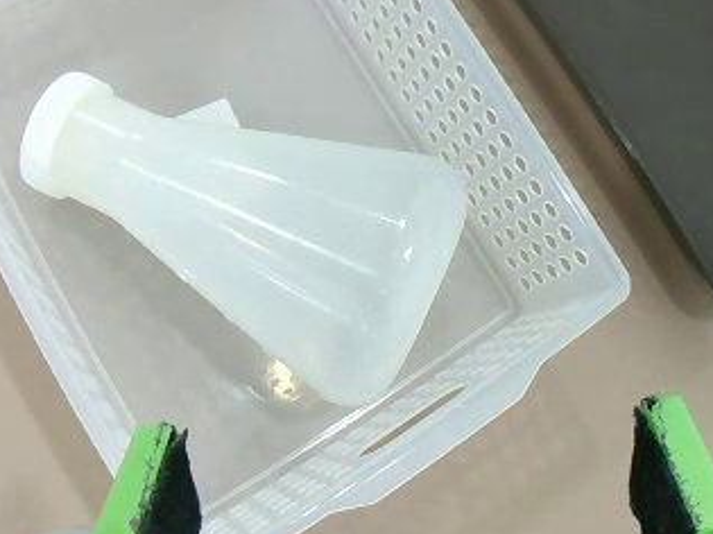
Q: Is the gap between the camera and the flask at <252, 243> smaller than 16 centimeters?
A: no
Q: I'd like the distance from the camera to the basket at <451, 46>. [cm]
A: 34.2
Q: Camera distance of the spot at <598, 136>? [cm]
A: 43.3
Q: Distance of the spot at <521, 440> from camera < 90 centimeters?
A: yes
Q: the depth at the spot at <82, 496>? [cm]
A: 32.8
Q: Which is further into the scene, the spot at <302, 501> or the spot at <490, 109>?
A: spot at <490, 109>
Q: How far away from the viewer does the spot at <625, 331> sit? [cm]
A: 41.3
